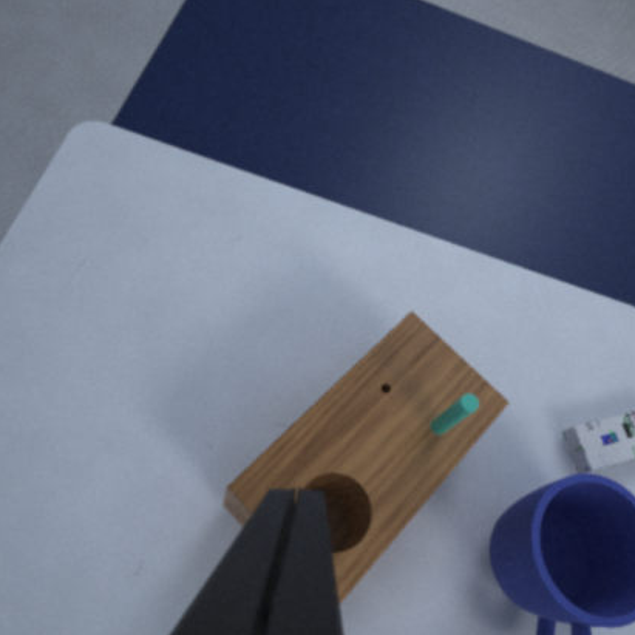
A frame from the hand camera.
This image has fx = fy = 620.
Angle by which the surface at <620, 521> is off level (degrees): 88°
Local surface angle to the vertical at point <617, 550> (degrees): 4°
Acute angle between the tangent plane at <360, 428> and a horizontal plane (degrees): 0°
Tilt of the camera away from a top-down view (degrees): 27°
